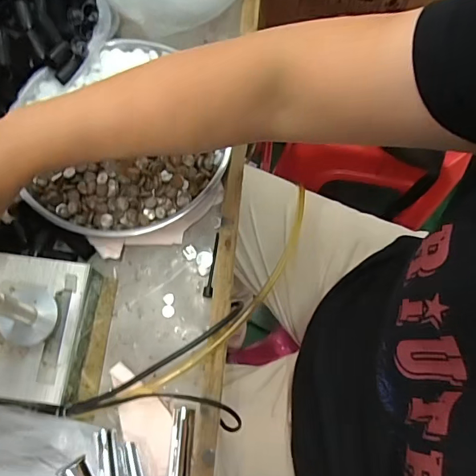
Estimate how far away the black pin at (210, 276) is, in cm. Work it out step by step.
Opposite edges: (216, 233), (207, 298)
Actual size ≈ 6.7 cm
Apparent size = √((216 − 207)² + (298 − 233)²) = 66 px
Focal length ≈ 420 px
Depth = focal length × actual size ÷ apparent size = 420 × 6.7 ÷ 66 = 42.6 cm
